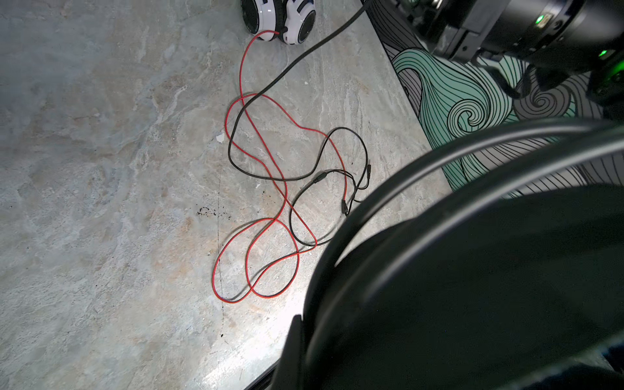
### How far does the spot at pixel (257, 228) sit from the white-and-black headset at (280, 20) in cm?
approximately 40.1 centimeters

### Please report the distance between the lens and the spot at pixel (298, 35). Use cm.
approximately 48.6 centimeters

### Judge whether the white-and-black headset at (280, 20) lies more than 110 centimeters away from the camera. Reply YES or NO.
NO

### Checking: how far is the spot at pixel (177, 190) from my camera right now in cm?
approximately 38.5 centimeters

